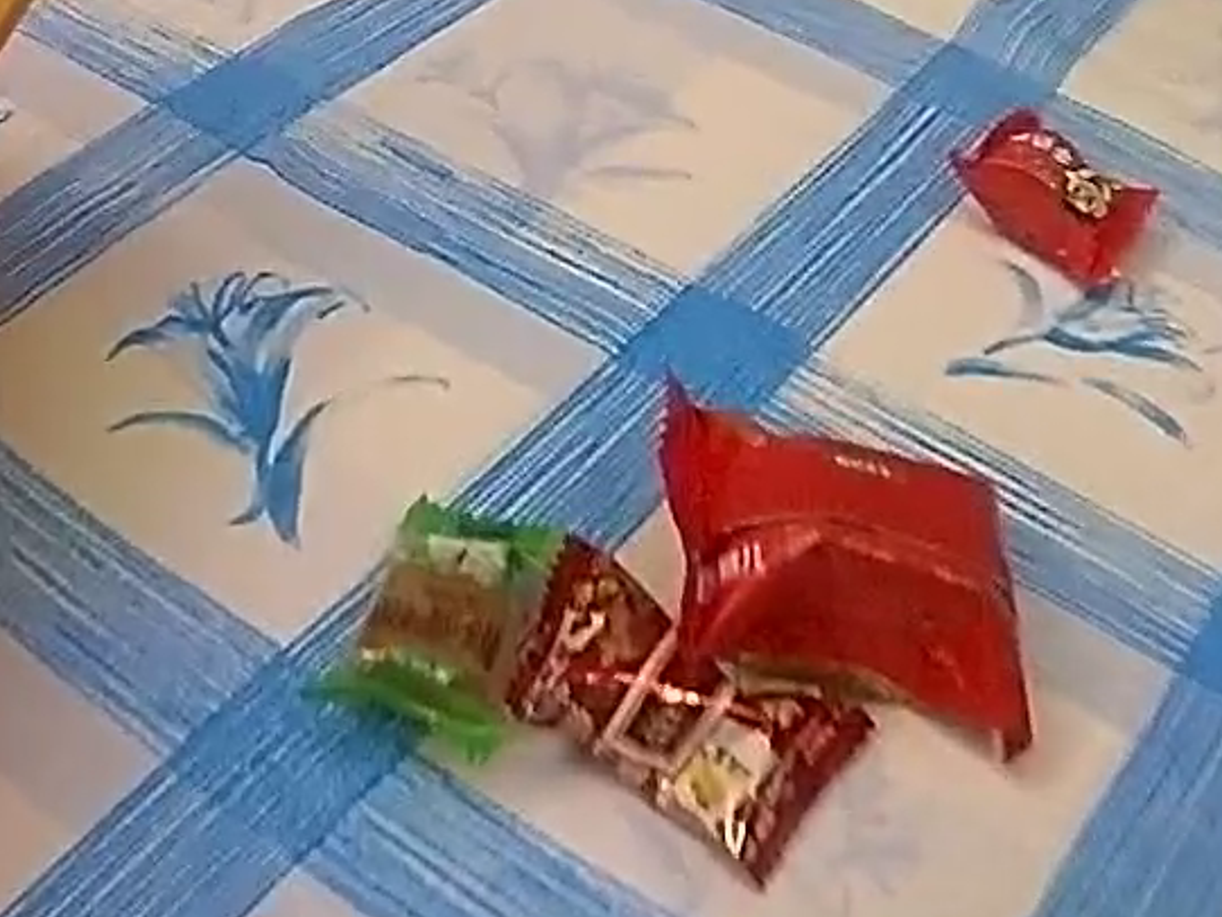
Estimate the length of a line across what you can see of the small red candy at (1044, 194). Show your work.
True size ~ 4.0 cm
Edges: (970, 147), (1138, 254)
Size in the image = sqrt((1138 - 970)**2 + (254 - 147)**2) = 199 px
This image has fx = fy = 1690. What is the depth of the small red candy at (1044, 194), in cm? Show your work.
Depth = focal length * true size / size in the image = 1690 * 4.0 / 199 = 34.0 cm
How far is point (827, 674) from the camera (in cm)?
25.3
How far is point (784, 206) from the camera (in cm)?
33.4
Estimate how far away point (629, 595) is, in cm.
25.1
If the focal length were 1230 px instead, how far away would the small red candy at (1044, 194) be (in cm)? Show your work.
Depth = focal length * true size / size in the image = 1230 * 4.0 / 199 = 24.7 cm
